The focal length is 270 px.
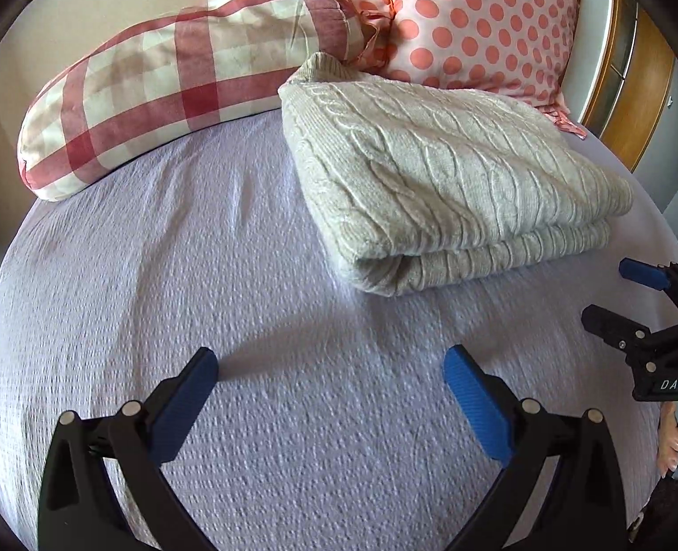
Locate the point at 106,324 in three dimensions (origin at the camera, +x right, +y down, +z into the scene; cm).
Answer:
(-13.7, 2.8, 11.4)

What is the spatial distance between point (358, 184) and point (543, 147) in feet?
0.42

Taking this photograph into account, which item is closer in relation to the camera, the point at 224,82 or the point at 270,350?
the point at 270,350

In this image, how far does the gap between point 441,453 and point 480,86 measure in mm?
420

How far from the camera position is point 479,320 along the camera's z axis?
0.13 metres

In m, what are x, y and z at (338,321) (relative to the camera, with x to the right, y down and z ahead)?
(0.000, 0.021, 0.124)

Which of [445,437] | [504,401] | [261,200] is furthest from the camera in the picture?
[261,200]

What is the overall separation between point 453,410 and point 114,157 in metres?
0.33

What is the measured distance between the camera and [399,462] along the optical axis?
90 mm

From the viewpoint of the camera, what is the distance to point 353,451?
0.09 meters

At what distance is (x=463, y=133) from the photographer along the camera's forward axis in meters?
0.12

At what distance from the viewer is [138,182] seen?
179mm

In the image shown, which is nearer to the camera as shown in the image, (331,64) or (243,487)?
(243,487)

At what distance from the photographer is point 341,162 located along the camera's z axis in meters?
0.11

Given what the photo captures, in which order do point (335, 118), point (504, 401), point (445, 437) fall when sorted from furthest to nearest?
point (335, 118) > point (445, 437) > point (504, 401)

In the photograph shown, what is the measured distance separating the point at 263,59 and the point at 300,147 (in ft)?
0.49

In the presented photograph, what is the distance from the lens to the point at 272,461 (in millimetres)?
89

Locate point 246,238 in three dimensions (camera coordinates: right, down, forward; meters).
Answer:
(-0.054, -0.022, 0.149)

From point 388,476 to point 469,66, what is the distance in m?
0.41

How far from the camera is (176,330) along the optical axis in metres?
0.12

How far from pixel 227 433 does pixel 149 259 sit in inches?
4.49

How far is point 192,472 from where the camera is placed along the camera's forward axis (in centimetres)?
8.1

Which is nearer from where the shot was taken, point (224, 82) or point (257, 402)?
point (257, 402)
